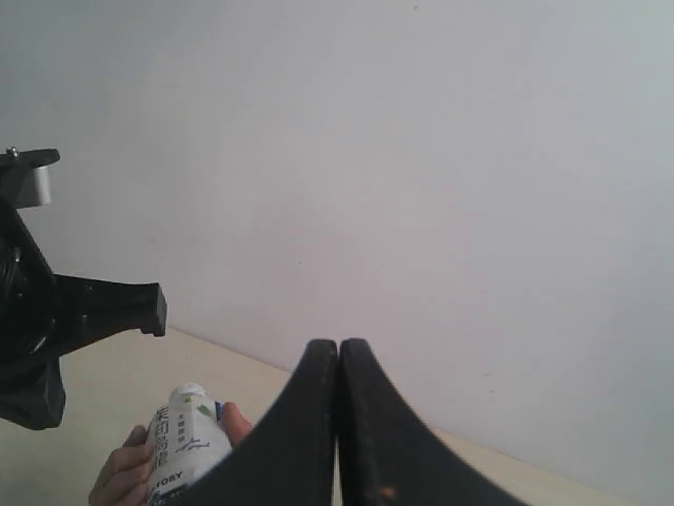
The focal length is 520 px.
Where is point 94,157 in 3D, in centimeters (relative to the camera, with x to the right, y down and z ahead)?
(-32.8, -10.2, 71.0)

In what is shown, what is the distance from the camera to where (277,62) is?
63.9cm

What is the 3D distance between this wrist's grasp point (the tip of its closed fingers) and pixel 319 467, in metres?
0.051

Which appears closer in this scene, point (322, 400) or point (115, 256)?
point (322, 400)

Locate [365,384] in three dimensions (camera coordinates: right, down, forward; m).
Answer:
(0.005, 0.027, 0.094)

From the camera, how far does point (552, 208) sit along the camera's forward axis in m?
0.621

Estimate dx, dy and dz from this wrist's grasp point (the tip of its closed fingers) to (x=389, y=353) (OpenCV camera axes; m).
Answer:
(0.070, 0.129, 0.582)

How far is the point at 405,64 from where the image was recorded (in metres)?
0.614

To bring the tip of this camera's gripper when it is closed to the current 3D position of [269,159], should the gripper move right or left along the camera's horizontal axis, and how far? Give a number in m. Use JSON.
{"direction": "left", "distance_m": 0.088}

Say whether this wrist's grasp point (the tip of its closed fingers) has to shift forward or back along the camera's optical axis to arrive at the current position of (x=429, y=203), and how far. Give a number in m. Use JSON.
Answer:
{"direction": "forward", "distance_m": 0.526}

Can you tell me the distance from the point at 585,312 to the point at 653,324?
0.078 meters

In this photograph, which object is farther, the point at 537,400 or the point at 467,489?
the point at 537,400

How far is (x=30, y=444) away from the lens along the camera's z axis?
491 mm

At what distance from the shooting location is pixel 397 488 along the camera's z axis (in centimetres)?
6.3

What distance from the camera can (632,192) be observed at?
60.2 centimetres

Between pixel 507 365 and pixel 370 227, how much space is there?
9.91 inches

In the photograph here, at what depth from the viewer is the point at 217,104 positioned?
66.4 centimetres

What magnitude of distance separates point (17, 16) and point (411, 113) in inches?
20.76

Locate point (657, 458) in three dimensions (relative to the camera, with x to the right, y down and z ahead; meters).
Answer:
(0.409, 0.286, 0.664)

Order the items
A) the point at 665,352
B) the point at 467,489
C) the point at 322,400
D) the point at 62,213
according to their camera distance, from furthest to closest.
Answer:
the point at 62,213 → the point at 665,352 → the point at 322,400 → the point at 467,489

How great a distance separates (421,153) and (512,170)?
0.355 feet

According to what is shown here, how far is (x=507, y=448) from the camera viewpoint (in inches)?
27.60

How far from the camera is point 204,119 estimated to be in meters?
0.671

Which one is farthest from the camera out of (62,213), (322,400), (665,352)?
(62,213)

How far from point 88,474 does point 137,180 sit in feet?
1.227

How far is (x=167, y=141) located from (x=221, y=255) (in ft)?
0.546

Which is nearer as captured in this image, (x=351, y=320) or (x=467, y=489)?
(x=467, y=489)
